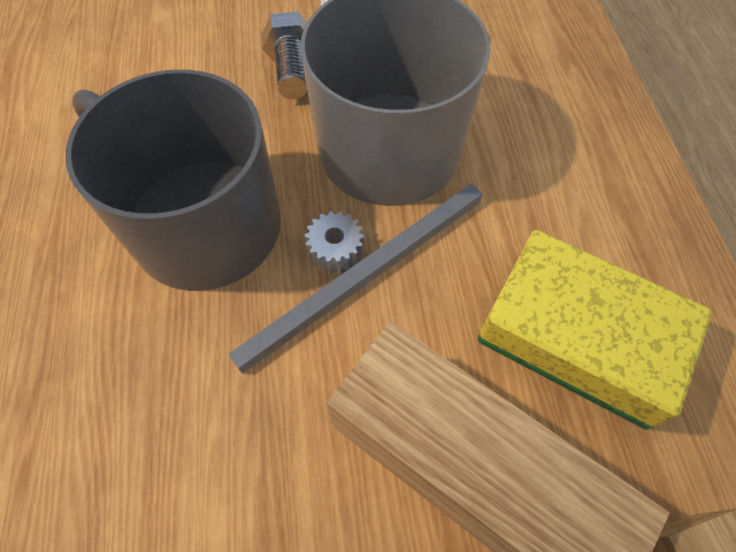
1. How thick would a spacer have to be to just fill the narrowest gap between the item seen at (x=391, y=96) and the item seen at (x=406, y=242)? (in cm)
1.2
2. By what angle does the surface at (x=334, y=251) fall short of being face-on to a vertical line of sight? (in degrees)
0
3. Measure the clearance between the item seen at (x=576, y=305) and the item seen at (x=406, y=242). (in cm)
4.1
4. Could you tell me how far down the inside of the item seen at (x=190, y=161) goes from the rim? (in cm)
6.7
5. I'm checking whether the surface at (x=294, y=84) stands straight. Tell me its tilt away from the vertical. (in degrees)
0
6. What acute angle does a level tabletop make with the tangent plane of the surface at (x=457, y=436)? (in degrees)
0
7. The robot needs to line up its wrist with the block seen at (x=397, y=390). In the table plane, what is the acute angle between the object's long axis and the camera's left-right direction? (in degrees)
37
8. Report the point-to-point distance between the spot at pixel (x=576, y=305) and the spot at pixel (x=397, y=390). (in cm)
9.9
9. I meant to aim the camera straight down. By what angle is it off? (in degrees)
28
